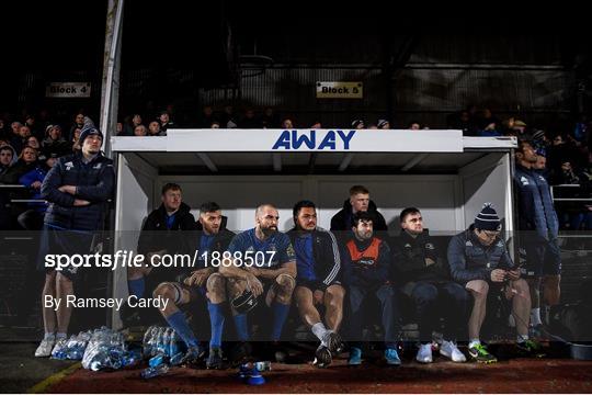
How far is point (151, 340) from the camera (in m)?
4.32
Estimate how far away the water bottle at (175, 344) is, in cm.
428.5
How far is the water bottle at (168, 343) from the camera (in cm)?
429.3
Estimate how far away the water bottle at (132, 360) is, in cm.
417.2
